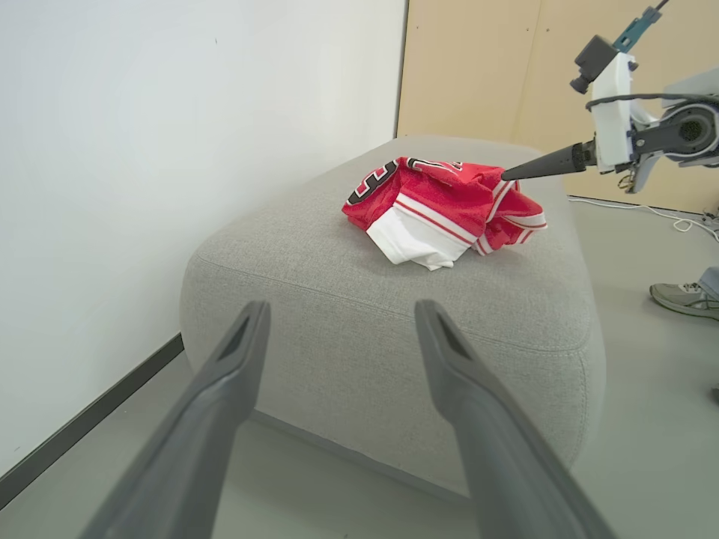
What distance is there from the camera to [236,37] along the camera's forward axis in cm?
68.0

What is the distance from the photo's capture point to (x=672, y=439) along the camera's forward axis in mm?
624

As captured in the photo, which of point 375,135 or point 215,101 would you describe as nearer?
point 215,101

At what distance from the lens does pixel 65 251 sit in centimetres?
49.4

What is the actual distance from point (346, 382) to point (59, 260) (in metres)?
0.436

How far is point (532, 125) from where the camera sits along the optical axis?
5.158 feet

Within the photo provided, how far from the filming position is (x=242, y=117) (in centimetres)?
76.0

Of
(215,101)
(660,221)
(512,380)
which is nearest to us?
(512,380)

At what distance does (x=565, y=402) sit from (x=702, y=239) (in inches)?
60.28

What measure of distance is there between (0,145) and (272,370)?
0.414 meters

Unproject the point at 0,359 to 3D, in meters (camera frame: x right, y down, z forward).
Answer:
(-0.465, 0.118, 0.445)

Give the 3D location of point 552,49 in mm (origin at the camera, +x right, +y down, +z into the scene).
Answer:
(771, -882, 1427)

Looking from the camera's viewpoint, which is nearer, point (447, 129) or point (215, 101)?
point (215, 101)

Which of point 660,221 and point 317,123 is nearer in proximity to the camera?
point 317,123

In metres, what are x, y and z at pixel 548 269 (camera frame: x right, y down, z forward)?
(0.218, 0.000, 0.427)

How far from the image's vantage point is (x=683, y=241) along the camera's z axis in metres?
1.357

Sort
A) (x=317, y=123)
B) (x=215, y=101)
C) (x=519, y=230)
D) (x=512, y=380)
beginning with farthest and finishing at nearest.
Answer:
(x=317, y=123) → (x=215, y=101) → (x=519, y=230) → (x=512, y=380)

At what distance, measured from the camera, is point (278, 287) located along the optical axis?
1.390ft

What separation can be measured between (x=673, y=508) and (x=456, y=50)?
159.2 cm

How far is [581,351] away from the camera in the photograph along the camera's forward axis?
356mm

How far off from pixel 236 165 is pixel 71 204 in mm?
352

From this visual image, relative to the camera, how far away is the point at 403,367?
381mm

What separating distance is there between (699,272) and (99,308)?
5.289ft
